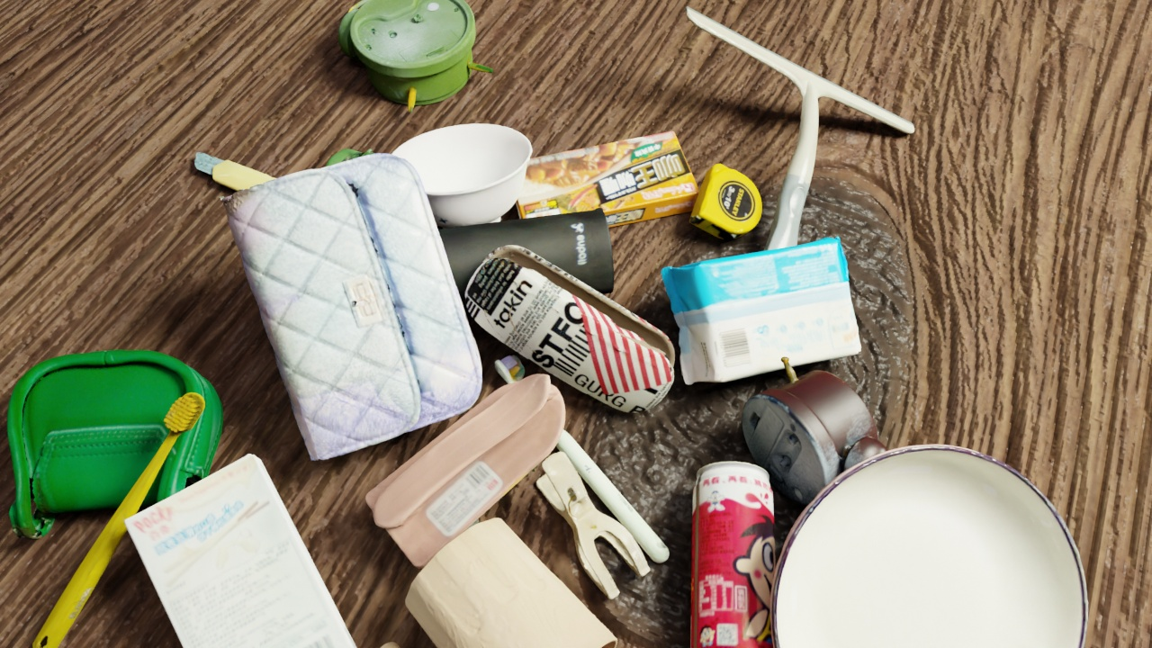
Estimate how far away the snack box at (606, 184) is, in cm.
71.8
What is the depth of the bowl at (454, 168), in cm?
68.3
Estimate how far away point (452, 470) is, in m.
0.518
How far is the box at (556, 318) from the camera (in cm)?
61.0
